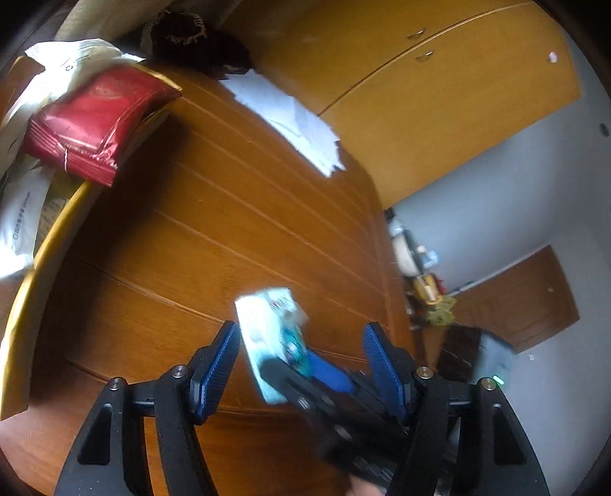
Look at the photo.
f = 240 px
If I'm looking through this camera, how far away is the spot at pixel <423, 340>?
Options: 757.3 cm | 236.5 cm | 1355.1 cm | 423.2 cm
236.5 cm

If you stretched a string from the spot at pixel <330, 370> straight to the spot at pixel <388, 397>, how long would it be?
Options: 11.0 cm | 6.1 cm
11.0 cm

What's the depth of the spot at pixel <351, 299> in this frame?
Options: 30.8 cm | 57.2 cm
30.8 cm

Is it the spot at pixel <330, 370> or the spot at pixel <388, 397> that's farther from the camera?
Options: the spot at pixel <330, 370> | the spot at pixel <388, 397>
the spot at pixel <330, 370>

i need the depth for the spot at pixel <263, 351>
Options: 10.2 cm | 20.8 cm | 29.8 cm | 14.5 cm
14.5 cm

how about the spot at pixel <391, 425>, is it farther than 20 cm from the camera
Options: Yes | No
No

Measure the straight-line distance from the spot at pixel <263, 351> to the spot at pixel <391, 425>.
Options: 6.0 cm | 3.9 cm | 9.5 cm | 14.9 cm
9.5 cm

